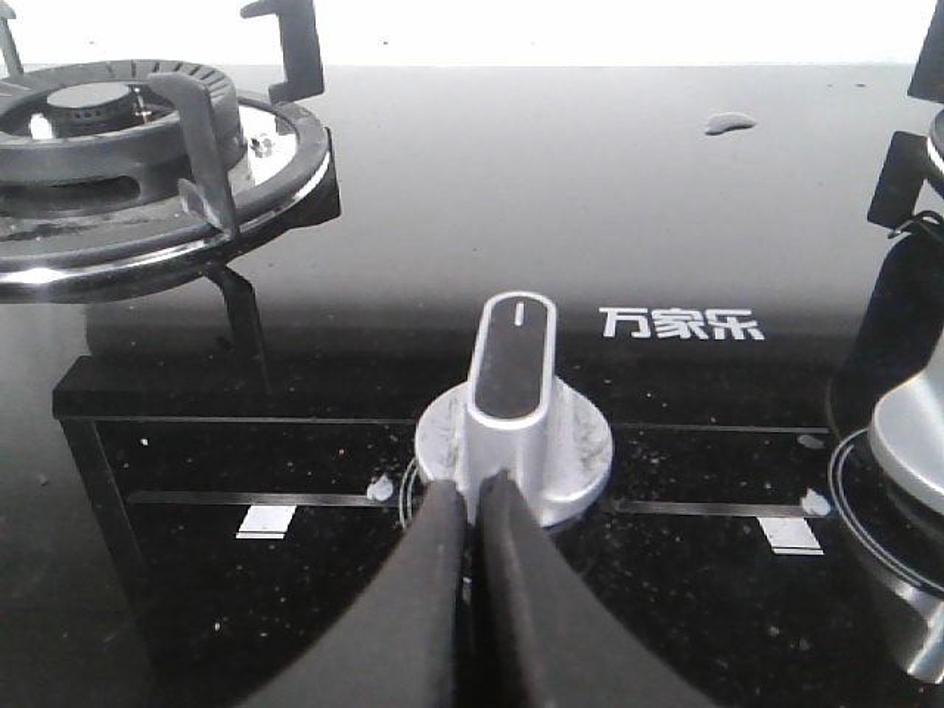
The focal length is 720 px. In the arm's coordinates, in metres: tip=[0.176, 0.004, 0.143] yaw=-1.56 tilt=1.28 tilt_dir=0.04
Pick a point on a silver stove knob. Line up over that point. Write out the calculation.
Silver stove knob: pixel (514, 422)
Where the gripper would land: (474, 643)
Offset right in the image ≈ 0.007 m
Offset up in the image ≈ 0.015 m
Image right, in the arm's axes = (cos(yaw), sin(yaw)) = (cos(-1.56), sin(-1.56)) = (0.011, -1.000)
Image up, in the arm's axes = (-sin(yaw), cos(yaw)) = (1.000, 0.011)
Move = offset right * image right + offset up * image up = 0.007 * (0.011, -1.000) + 0.015 * (1.000, 0.011) = (0.015, -0.007) m
Target = tip + move = (0.176, 0.004) + (0.015, -0.007) = (0.191, -0.003) m
Distance to move = sqrt(0.015^2 + (-0.007)^2) = 0.017 m
Lined up to begin with (within 0.02 m)? 0.017 < 0.02, so yes
